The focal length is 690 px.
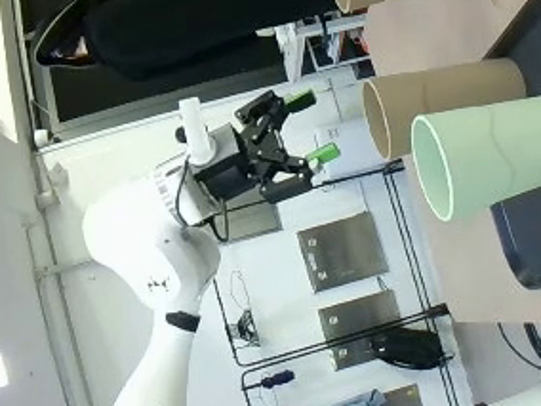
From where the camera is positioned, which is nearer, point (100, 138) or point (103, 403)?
point (103, 403)

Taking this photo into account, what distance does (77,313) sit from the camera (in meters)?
4.267

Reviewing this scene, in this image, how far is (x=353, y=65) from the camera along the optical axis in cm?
390.4

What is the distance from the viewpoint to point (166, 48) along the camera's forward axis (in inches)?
102.42

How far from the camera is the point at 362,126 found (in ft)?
14.750

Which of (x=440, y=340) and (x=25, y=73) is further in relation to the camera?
(x=25, y=73)

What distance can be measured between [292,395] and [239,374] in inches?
14.09

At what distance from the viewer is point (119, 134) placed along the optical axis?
4573 mm

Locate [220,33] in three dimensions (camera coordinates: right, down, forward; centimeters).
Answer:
(-20.1, -65.4, 263.4)

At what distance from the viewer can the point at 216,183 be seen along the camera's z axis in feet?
2.678

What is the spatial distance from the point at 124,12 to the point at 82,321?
239.0cm

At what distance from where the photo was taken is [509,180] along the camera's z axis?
0.513 metres

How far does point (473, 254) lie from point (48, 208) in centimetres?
382.6

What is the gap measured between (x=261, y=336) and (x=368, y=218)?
0.987 metres

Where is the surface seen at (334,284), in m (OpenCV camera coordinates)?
(0.386, 0.498, 4.202)

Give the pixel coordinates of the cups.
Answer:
(509, 153)

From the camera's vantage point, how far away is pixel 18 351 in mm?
3372

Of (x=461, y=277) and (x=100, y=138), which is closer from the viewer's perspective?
(x=461, y=277)
